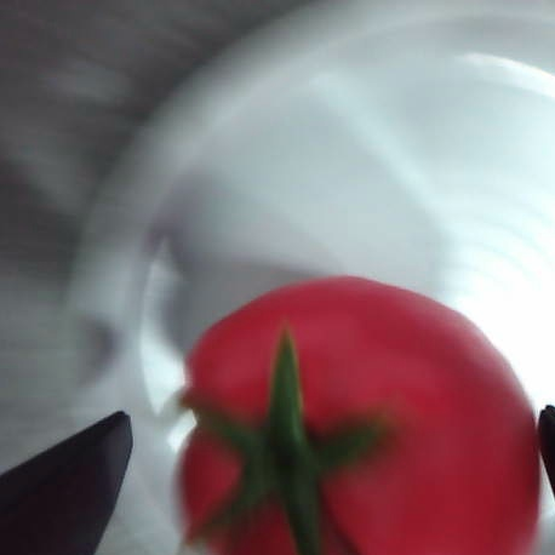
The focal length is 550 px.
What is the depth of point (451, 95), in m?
0.131
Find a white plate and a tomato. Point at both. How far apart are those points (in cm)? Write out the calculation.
White plate: pixel (496, 158), depth ≈ 13.9 cm
Tomato: pixel (432, 502), depth ≈ 9.9 cm
Gap in the image plane ≈ 7.5 cm
Depth gap = 13.9 - 9.9 = 4.0 cm
Straight-line distance = √(gap in the image plane² + depth gap²) = √(7.5² + 4.0²) = 8.5 cm
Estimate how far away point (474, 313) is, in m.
0.157
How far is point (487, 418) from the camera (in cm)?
10.8
